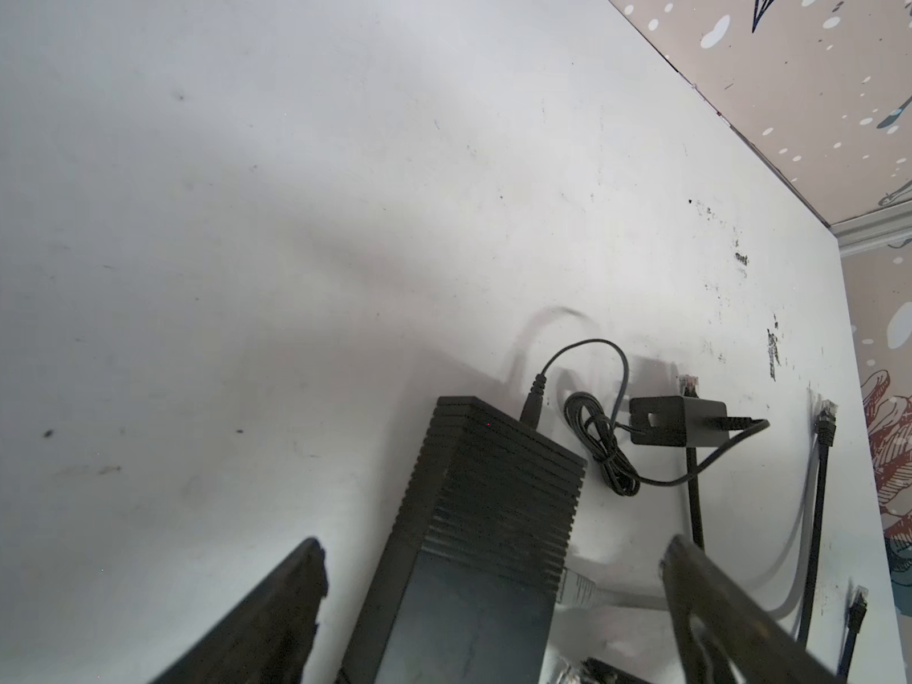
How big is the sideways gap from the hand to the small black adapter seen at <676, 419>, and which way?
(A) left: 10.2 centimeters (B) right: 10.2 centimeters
(B)
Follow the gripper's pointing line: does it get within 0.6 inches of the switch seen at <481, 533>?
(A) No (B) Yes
(A)
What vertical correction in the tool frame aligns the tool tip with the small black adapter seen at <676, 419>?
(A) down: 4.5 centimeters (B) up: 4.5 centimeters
(A)
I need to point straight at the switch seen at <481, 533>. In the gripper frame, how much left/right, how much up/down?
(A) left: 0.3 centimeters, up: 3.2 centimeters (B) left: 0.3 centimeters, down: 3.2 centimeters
(B)
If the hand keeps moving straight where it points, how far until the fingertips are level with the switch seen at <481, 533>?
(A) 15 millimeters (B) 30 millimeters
(B)
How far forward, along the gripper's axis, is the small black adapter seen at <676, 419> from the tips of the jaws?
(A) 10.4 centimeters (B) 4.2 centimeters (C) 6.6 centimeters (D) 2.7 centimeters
(A)
